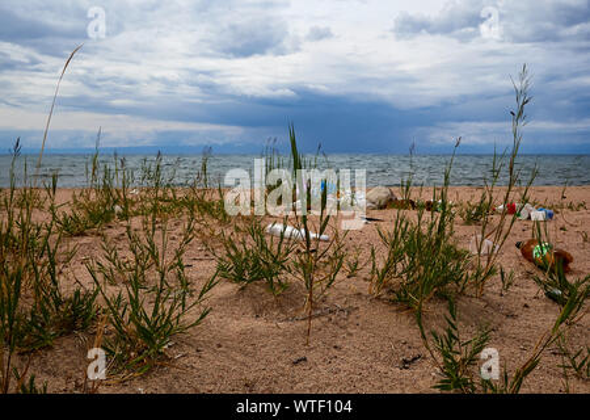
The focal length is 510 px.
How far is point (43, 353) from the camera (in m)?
1.481
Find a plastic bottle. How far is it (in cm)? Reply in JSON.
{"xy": [544, 255], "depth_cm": 217.5}
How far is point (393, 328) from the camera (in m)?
1.657
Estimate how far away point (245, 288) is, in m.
1.841
